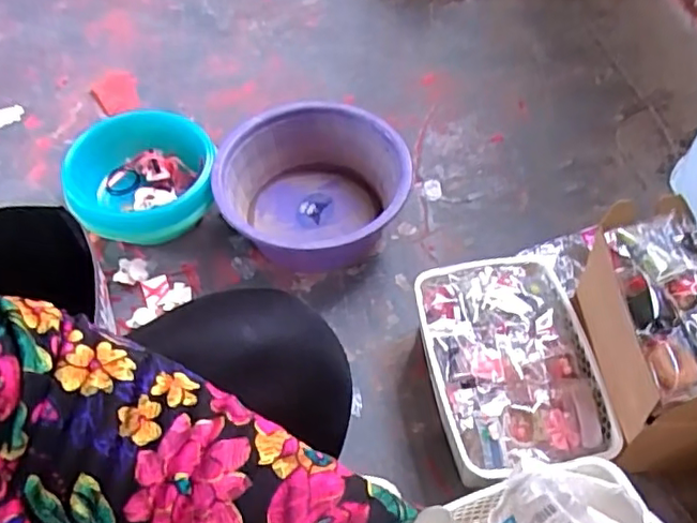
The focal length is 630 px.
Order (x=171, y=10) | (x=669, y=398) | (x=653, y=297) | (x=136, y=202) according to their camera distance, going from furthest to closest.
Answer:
(x=171, y=10)
(x=136, y=202)
(x=653, y=297)
(x=669, y=398)

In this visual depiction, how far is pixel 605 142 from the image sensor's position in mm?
1164

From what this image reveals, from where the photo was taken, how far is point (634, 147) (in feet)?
3.765

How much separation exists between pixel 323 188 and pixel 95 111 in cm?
52.5

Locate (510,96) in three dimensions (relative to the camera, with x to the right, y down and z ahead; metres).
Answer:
(0.293, -0.290, 1.227)

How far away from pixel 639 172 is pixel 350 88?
541 millimetres

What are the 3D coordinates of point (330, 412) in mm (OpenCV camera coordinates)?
(-14, 110, 448)

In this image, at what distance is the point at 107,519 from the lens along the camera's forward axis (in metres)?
0.278

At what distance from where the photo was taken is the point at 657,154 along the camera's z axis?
1.116 m

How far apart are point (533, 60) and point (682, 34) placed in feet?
0.882

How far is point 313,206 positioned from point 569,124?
487 millimetres

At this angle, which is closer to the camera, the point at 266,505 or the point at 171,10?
the point at 266,505

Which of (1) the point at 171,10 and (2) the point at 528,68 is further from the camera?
(1) the point at 171,10

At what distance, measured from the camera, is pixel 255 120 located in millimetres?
1043

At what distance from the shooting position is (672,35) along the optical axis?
127.1 cm

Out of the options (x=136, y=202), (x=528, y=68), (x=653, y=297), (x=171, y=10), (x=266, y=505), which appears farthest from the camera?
(x=171, y=10)

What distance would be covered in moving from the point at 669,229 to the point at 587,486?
345 mm

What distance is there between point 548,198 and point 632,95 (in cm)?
31.0

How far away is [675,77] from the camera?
4.058 feet

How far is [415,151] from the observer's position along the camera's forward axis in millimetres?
1136

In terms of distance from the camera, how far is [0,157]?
121.1cm

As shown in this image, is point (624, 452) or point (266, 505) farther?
point (624, 452)

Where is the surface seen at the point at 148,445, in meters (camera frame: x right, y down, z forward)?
(-0.093, 0.085, 0.281)
